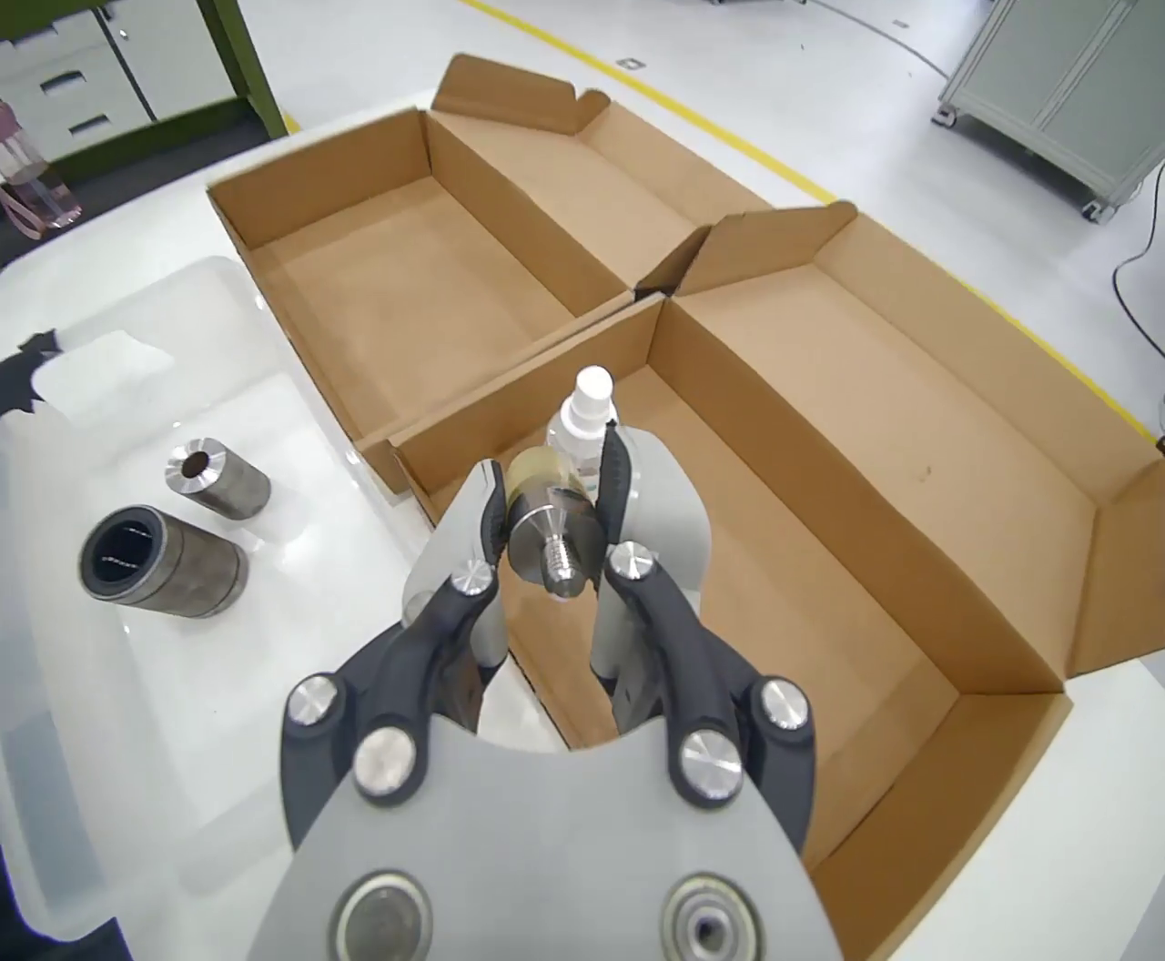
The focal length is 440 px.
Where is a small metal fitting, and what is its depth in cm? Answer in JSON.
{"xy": [544, 528], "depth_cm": 10.9}
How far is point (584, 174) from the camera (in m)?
0.432
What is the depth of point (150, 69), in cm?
116.2
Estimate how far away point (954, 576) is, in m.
0.223
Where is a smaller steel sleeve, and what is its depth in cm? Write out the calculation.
Location: (218, 480)
Opposite edges: (205, 506), (232, 451)
Apparent span = √((232 − 205)² + (506 − 451)²) = 61 px
True span ≈ 3.8 cm
Depth = focal length × true span / apparent span = 440 × 3.8 / 61 = 27.4 cm
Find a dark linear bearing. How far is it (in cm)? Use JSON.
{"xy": [163, 565], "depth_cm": 21.3}
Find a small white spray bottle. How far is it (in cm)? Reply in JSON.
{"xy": [586, 419], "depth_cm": 18.8}
